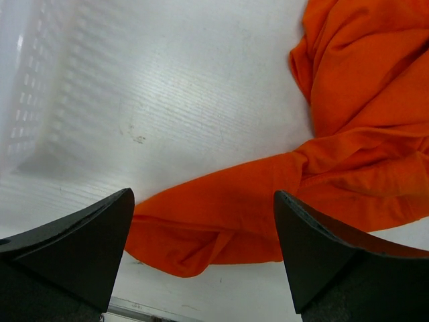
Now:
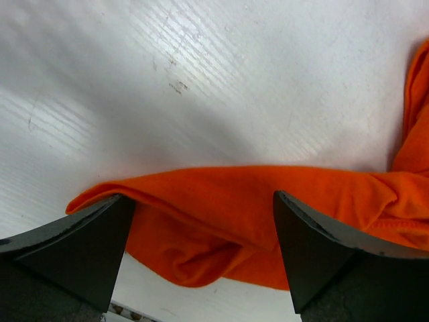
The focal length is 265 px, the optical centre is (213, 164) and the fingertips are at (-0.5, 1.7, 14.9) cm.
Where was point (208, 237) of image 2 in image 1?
[195, 235]
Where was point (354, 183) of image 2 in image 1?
[281, 161]
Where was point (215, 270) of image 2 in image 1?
[206, 258]
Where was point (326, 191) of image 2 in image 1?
[262, 173]
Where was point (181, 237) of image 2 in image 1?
[177, 240]
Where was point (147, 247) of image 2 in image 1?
[155, 254]
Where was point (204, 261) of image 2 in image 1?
[198, 254]
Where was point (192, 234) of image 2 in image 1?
[183, 235]
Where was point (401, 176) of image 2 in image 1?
[306, 143]
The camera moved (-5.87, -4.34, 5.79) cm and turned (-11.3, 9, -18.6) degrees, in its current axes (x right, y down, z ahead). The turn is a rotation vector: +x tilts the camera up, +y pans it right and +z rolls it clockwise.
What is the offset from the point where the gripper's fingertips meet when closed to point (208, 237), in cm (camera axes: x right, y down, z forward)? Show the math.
In image 1: (195, 235)
Lens distortion: small
Without the rotation = (195, 235) rotated by (11.3, -9, 18.6) degrees = (141, 167)
Shift in y = 167 − 237 = -70 px
Pixels from centre = 167 − 164 = 3 px
Depth = (focal length × move down − pixels from centre × move ahead) ÷ shift = (265 × (-4.34) − 3 × 5.79) ÷ (-70) = (-1150.1 − 17.37) ÷ (-70) = -1167.47 ÷ (-70) = 16.7 cm
Right of the camera = (x − centre x) × depth ÷ focal length = (208 − 213) × 16.7 ÷ 265 = -0.3 cm
Down from the camera = (y − centre y) × depth ÷ focal length = (237 − 164) × 16.7 ÷ 265 = 4.6 cm
From the fingertips = (right, down, depth) − fingertips = (-0.3, 4.6, 16.7) − (-0.5, 1.7, 14.9) = (0.2, 2.9, 1.8) cm
Between the fingers? no
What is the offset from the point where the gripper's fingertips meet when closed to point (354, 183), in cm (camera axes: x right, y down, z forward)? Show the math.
In image 1: (281, 161)
Lens distortion: small
Without the rotation = (281, 161) rotated by (11.3, -9, 18.6) degrees = (245, 125)
Shift in x = 245 − 354 = -109 px
Pixels from centre = 245 − 213 = 32 px
Depth = (focal length × move right − pixels from centre × move ahead) ÷ shift = (265 × (-5.87) − 32 × 5.79) ÷ (-109) = (-1555.55 − 185.28) ÷ (-109) = -1740.83 ÷ (-109) = 16.0 cm
Right of the camera = (x − centre x) × depth ÷ focal length = (354 − 213) × 16.0 ÷ 265 = 8.5 cm
Down from the camera = (y − centre y) × depth ÷ focal length = (183 − 164) × 16.0 ÷ 265 = 1.1 cm
From the fingertips = (right, down, depth) − fingertips = (8.5, 1.1, 16.0) − (-0.5, 1.7, 14.9) = (9.0, -0.6, 1.1) cm
Between the fingers? no
